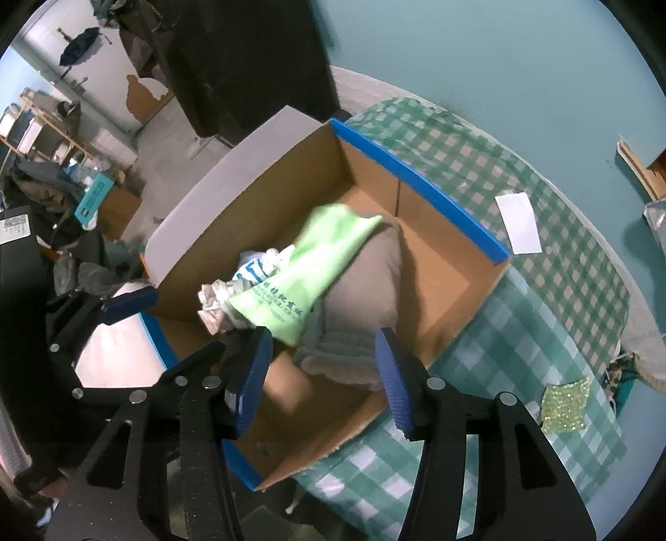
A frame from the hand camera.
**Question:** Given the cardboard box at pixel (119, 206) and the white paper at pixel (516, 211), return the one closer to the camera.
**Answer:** white paper

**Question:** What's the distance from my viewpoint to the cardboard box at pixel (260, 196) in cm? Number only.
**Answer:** 25.8

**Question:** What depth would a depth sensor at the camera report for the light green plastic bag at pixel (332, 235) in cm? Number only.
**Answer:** 26.6

